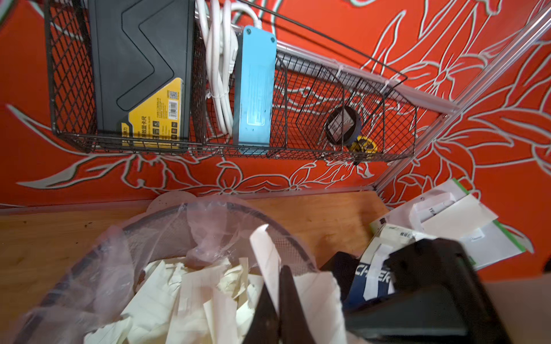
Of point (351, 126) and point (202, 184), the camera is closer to point (351, 126).
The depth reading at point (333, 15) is 334 mm.
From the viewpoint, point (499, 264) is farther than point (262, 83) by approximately 305 mm.
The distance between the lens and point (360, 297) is 374 mm.
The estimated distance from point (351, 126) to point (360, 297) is 316 mm.
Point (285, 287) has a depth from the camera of 78 mm.
